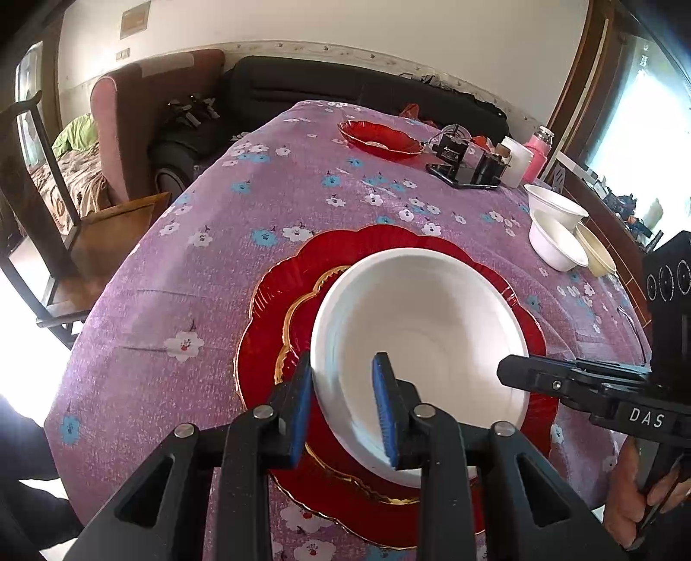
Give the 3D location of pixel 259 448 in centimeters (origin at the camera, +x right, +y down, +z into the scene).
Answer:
(-2.4, 4.3, 6.1)

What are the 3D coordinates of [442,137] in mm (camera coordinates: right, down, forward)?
(207, -326, 466)

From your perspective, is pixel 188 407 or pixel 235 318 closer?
pixel 188 407

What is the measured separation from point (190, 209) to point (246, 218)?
0.06 metres

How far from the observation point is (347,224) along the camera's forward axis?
0.27m

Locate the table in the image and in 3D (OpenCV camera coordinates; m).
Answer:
(242, 242), at (-0.086, -0.041, 0.210)

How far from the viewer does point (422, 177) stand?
0.39m

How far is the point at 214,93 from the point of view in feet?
3.66

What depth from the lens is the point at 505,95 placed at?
48.02 inches

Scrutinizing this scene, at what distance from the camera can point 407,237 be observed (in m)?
0.20

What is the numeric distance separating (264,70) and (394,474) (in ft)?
5.78

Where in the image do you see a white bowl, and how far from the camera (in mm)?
(423,328), 160 mm

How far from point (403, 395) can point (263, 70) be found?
1737mm

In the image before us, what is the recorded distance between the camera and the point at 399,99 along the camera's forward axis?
119.9 cm

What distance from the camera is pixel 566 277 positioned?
32.5cm

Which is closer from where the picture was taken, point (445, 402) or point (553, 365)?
point (553, 365)

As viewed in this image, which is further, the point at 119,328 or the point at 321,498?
the point at 119,328

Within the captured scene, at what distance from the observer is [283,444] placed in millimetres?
66

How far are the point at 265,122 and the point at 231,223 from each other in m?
1.42
